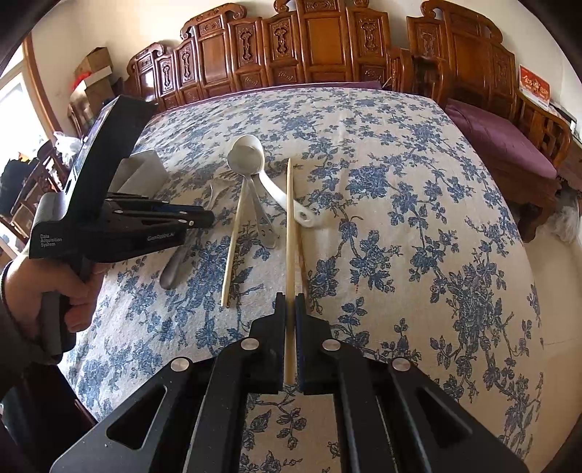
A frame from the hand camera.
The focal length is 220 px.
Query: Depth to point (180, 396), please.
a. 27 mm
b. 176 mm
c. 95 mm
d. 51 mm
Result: d. 51 mm
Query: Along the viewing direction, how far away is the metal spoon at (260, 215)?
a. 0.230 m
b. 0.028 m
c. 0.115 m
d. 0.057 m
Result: a. 0.230 m
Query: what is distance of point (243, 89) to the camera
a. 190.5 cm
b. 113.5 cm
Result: b. 113.5 cm
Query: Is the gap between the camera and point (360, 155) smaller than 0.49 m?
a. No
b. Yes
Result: b. Yes
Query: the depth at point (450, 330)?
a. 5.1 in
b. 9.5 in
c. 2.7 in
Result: a. 5.1 in
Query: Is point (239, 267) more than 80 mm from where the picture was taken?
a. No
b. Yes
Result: b. Yes
